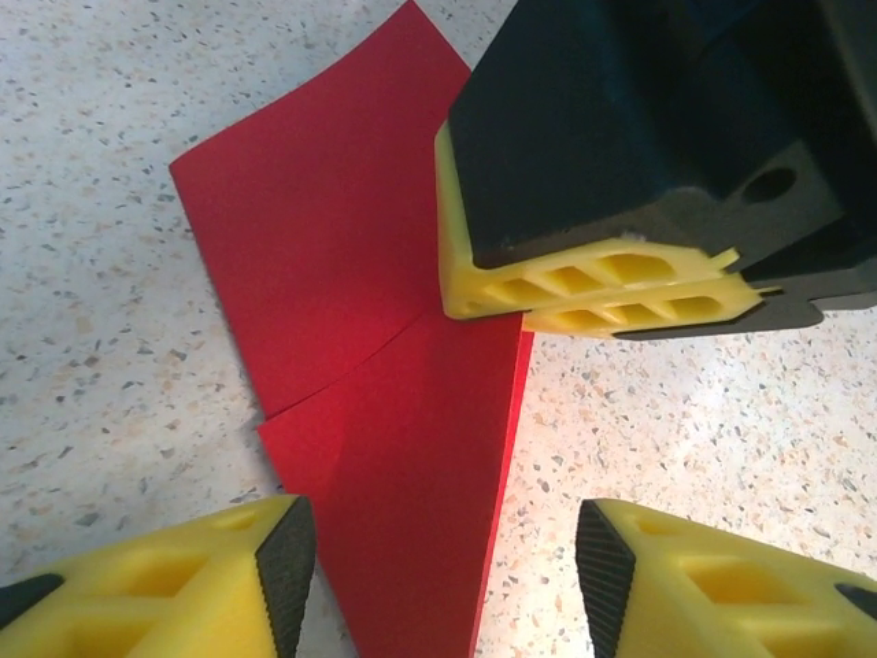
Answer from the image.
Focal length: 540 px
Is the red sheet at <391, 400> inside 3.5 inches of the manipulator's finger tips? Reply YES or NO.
YES

